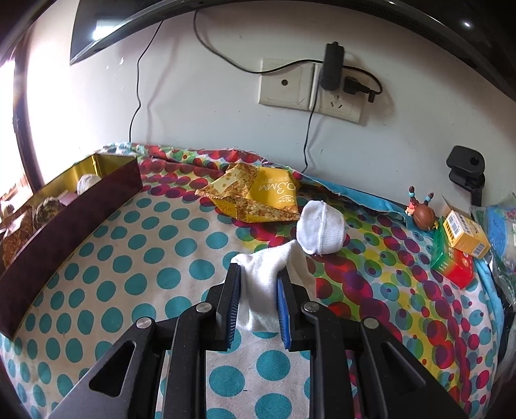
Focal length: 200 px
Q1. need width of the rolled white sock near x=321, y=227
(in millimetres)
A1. ~48 millimetres

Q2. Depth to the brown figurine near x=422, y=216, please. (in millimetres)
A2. ~230 millimetres

